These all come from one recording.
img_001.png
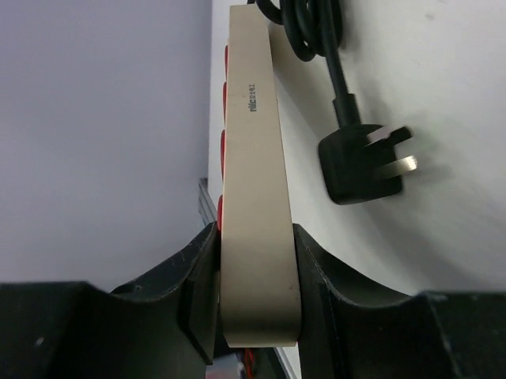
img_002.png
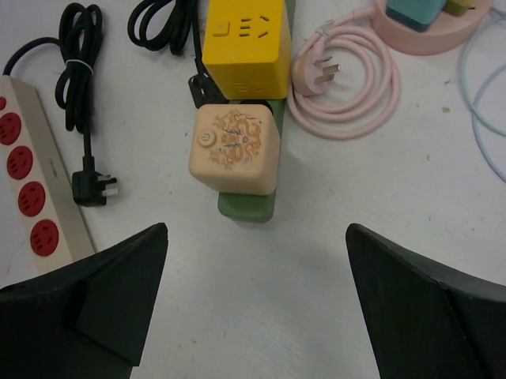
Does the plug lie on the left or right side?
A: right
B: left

B: left

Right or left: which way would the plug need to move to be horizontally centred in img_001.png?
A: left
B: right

A: left

